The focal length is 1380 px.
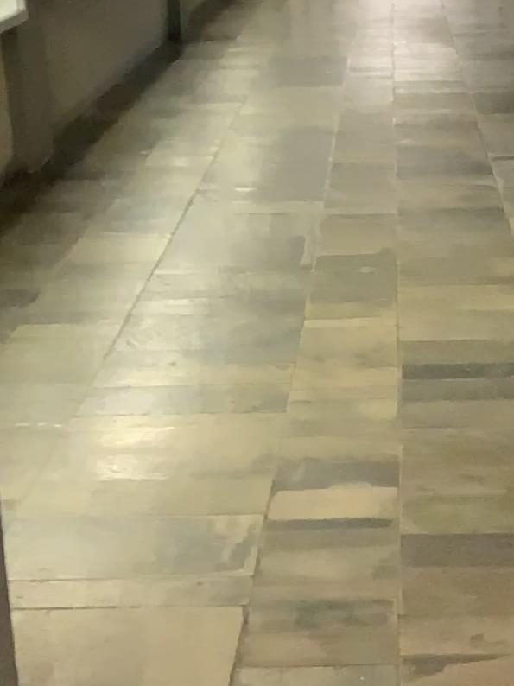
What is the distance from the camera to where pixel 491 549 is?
9.74ft

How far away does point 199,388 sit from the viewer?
154 inches

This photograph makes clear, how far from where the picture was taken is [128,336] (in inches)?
170

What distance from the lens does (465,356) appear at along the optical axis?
4.02m

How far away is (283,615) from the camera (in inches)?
110

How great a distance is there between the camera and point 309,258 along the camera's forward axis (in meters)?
4.95

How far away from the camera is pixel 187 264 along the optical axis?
495 cm

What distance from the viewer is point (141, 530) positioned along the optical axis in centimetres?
314
